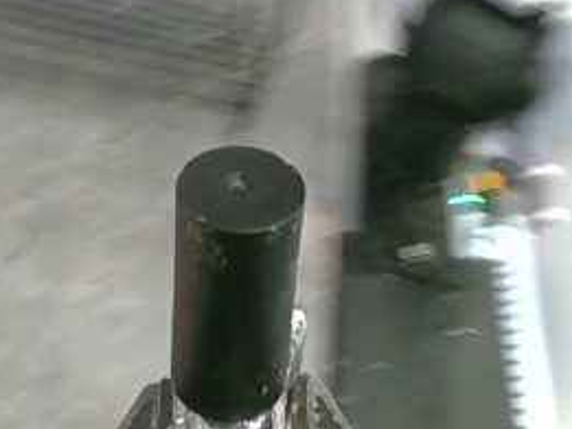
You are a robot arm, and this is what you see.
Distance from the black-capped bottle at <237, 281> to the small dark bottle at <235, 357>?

1.2 cm

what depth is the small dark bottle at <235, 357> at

10.2 cm

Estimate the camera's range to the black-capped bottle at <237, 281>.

9.6 cm

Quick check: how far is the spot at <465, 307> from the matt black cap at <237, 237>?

44.6 cm

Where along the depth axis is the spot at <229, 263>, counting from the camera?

9.4 cm

